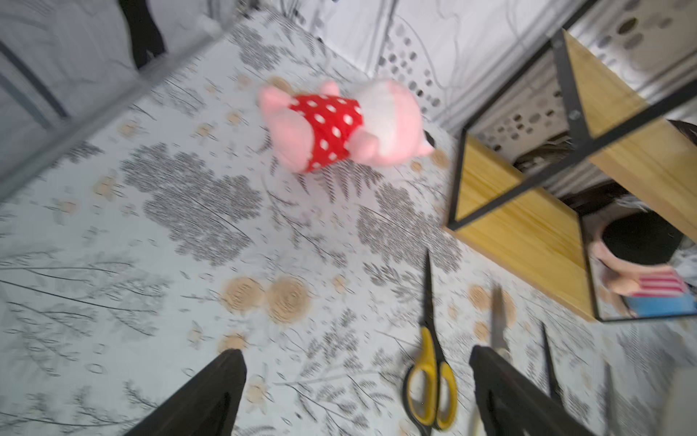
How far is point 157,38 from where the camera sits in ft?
0.884

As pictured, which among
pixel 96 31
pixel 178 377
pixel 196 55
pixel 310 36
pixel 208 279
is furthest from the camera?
pixel 310 36

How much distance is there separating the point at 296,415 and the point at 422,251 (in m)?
0.205

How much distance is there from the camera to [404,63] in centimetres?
38.2

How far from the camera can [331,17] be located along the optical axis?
366mm

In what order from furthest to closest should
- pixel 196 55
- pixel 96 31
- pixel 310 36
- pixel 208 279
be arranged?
pixel 310 36, pixel 196 55, pixel 96 31, pixel 208 279

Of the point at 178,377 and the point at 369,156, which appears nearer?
the point at 178,377

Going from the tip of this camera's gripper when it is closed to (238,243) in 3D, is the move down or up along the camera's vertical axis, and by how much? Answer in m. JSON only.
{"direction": "up", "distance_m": 0.030}

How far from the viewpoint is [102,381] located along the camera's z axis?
16.3 centimetres

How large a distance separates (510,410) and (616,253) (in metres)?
0.541

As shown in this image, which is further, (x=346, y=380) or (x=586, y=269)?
(x=586, y=269)

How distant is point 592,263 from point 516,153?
237mm

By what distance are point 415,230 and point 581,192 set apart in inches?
14.36

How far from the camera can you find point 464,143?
0.410m

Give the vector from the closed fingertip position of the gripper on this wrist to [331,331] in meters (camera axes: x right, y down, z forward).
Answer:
(-0.019, 0.048, 0.135)

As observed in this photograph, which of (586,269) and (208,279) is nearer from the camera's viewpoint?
(208,279)

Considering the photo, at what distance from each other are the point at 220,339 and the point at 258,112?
0.753 ft

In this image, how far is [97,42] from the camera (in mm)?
233

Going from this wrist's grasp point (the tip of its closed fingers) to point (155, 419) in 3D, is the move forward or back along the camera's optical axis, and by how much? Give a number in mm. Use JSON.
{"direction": "back", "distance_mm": 34}

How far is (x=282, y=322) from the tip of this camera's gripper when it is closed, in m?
0.141

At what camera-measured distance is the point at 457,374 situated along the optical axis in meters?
0.265

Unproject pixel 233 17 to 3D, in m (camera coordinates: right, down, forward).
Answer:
(-0.162, -0.258, 0.336)

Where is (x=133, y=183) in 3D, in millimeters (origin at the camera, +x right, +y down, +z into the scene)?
(-190, -29, 213)

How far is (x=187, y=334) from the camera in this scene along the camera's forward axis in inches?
7.42

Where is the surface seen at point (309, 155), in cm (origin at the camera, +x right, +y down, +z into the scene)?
(-4.0, -5.6, 23.2)

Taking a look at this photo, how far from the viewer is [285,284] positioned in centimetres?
23.0

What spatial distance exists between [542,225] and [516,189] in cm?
23.9
